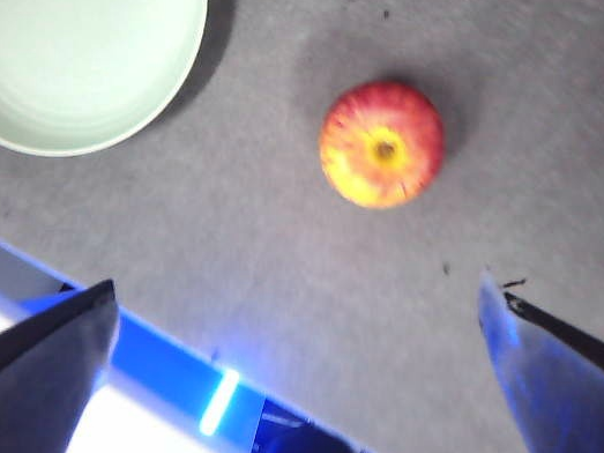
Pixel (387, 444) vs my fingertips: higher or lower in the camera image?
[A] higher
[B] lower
B
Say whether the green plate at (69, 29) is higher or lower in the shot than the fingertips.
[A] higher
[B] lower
A
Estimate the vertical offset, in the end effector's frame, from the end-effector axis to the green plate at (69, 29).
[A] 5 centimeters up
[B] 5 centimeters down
A
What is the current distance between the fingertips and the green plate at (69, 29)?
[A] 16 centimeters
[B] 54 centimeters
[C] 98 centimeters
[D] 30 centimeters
D
